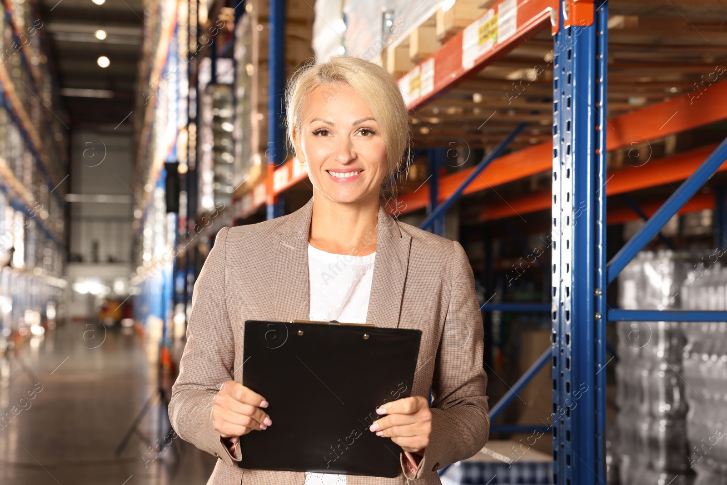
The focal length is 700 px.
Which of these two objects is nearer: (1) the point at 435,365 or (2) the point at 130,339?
(1) the point at 435,365

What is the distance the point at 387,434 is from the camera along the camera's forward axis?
1341 mm

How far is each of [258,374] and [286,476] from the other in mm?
320

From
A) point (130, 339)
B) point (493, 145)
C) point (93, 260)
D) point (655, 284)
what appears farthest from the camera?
point (93, 260)

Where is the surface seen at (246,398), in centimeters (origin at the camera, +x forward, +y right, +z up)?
(132, -22, -29)

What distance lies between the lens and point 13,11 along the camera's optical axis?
65.2 feet

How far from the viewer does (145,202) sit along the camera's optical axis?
100ft

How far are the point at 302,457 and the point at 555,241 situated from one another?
3.32 feet

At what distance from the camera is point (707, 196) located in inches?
210

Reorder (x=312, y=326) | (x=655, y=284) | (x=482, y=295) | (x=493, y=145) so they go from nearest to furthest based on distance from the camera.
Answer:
1. (x=312, y=326)
2. (x=655, y=284)
3. (x=493, y=145)
4. (x=482, y=295)

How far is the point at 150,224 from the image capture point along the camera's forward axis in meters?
25.6

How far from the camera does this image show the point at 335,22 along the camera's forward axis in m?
4.42

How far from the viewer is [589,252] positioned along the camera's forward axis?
191 cm

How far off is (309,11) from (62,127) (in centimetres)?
4196

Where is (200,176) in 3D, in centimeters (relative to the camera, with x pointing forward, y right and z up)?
(1091, -255, 103)

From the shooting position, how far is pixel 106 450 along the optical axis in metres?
6.98

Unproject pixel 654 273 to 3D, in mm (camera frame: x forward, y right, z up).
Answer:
(4074, 1697, -180)

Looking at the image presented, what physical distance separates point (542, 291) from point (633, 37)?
8880 mm

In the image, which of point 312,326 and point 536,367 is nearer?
point 312,326

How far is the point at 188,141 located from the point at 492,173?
25.3ft

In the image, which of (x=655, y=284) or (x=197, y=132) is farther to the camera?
(x=197, y=132)

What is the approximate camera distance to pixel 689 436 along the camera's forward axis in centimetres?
379

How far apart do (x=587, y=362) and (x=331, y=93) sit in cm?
101
